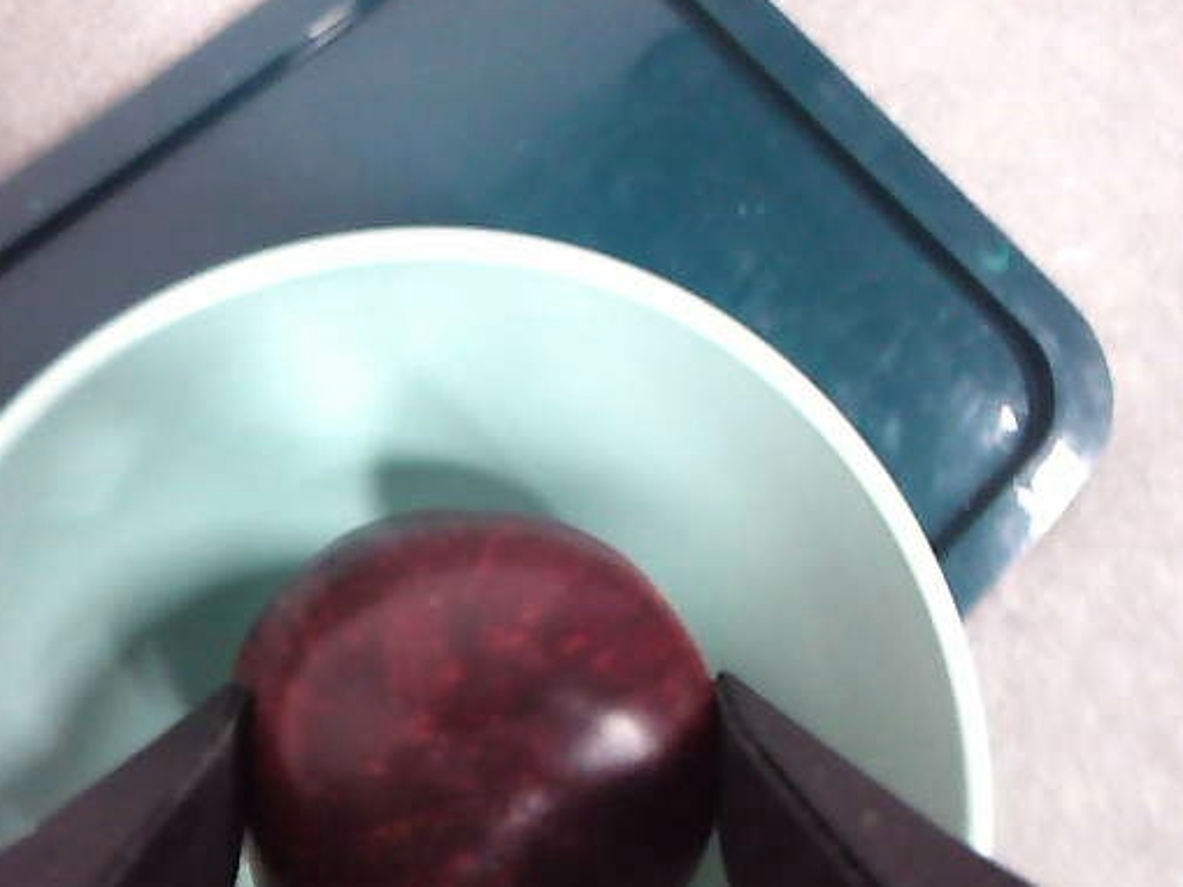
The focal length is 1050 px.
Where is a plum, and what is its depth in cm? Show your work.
Position in the image: (479, 792)
Edges: (249, 772), (715, 740)
Size in the image = √((715 − 249)² + (772 − 740)²) = 467 px
Physical size ≈ 4.9 cm
Distance from the camera = focal length × physical size ÷ size in the image = 1050 × 4.9 ÷ 467 = 11.0 cm
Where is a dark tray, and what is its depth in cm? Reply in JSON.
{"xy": [700, 105], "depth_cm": 20.4}
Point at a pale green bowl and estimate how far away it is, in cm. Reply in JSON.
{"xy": [421, 386], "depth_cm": 14.9}
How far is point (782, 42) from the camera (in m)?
0.20
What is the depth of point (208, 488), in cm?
14.9
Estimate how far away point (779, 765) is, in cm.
9.8
